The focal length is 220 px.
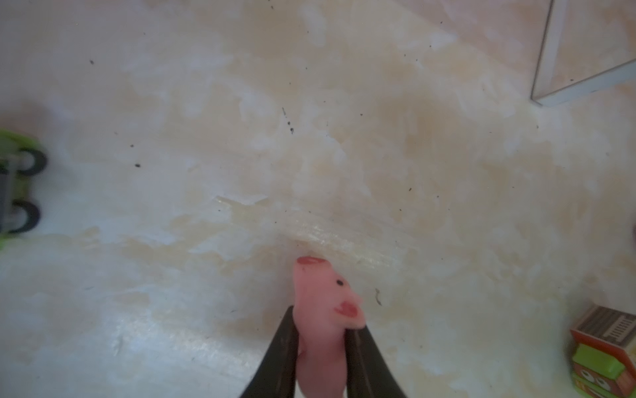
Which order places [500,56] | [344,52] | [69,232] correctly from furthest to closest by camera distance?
[500,56], [344,52], [69,232]

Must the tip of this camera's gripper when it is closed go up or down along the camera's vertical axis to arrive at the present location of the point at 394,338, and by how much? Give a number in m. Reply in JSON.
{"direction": "down", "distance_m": 0.031}

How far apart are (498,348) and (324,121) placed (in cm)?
17.3

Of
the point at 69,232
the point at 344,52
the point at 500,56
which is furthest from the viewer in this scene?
the point at 500,56

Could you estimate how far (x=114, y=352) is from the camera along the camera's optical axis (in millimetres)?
103

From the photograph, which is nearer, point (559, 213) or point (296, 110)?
point (296, 110)

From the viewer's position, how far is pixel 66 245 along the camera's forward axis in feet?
0.34

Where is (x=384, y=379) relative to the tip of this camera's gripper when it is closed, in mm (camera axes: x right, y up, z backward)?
(18, 3, 36)

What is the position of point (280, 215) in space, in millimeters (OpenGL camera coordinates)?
(-22, -13, -122)

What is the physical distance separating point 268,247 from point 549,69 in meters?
0.23

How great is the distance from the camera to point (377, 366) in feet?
0.20

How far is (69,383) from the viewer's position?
9.9 cm

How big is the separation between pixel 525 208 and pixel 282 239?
0.542ft

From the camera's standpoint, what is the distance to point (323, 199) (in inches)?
4.99

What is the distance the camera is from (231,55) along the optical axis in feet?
0.40

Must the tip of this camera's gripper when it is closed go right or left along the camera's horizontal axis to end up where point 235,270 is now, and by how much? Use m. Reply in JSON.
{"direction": "left", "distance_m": 0.043}

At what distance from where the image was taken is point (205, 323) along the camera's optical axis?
4.37 inches

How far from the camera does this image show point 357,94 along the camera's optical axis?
5.31 inches

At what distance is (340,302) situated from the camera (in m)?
0.08

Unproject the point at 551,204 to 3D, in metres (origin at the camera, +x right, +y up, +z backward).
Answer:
(0.164, -0.010, -0.158)

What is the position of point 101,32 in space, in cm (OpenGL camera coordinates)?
(-11.0, 7.3, -11.1)

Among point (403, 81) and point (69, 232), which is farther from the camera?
point (403, 81)

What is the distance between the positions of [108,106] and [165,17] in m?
0.05

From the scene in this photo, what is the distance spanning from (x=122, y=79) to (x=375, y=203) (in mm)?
146

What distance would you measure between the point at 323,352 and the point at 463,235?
115 mm

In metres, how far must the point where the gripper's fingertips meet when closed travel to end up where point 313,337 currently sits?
0.02

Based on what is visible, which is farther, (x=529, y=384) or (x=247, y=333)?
(x=529, y=384)
